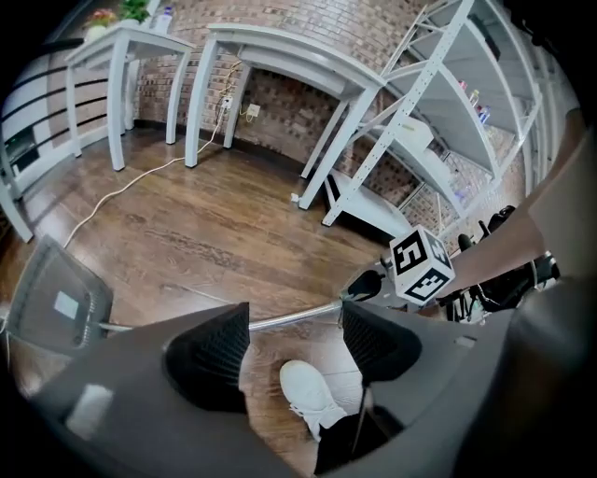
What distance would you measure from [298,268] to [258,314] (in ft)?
0.761

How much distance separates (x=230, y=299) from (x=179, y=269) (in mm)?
186

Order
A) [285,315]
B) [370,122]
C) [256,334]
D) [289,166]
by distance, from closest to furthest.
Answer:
[256,334], [285,315], [370,122], [289,166]

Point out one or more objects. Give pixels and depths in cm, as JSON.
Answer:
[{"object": "handle", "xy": [290, 318], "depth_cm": 39.2}]

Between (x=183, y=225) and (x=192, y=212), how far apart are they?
0.080m

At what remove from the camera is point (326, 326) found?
42.6cm

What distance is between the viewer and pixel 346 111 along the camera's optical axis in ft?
2.696

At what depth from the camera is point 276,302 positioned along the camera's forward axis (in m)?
0.419

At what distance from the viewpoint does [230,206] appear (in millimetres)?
613

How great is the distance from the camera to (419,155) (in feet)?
1.656

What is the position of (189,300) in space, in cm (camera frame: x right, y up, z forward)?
(-29.8, -17.7, 31.4)

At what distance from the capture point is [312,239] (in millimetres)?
695

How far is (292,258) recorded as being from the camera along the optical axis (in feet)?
1.859

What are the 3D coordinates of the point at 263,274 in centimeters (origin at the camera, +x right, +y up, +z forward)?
(-11.7, -13.2, 46.5)

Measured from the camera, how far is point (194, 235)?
44.3cm

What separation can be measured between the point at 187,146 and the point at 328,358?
3.775 feet

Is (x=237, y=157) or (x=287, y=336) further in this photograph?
(x=237, y=157)

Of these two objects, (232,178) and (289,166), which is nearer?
(232,178)
